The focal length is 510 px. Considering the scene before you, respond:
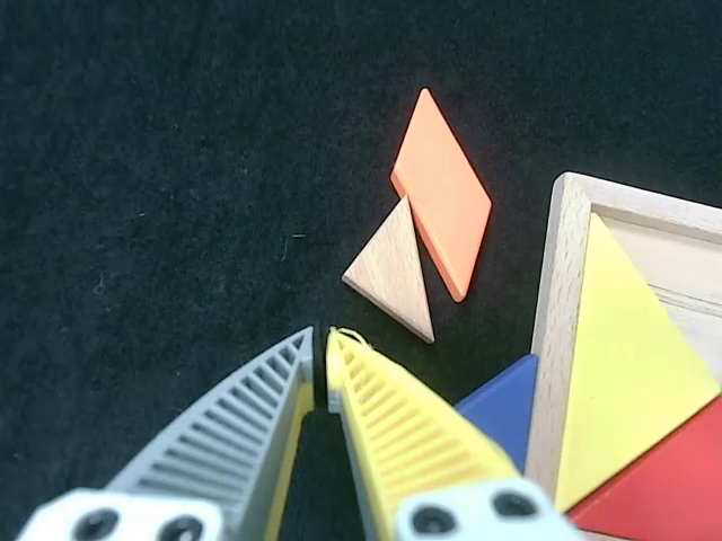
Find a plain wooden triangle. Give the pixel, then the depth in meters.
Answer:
[394,274], 0.161 meters

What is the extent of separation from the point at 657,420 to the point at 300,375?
0.364 ft

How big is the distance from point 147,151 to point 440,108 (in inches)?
4.05

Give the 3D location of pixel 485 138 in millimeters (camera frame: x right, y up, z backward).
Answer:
(49, 45, -184)

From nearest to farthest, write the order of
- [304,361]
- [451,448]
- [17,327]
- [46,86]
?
[451,448]
[304,361]
[17,327]
[46,86]

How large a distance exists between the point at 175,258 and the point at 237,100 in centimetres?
6.0

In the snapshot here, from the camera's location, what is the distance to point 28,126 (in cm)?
17.1

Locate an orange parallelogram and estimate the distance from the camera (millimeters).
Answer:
(442,192), 170 millimeters

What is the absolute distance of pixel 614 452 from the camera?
151mm

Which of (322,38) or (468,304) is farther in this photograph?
(322,38)

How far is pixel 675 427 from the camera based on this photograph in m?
0.15

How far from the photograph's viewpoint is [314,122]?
0.18 m

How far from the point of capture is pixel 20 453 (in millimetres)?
145

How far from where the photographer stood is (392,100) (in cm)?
18.5

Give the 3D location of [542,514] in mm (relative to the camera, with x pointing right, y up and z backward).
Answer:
(27, -35, -72)

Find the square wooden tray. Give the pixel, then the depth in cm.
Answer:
(558, 293), 16.3 cm

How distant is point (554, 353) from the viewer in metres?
0.16

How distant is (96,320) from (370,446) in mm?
104

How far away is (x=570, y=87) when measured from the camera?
192mm

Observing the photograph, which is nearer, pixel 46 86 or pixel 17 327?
pixel 17 327
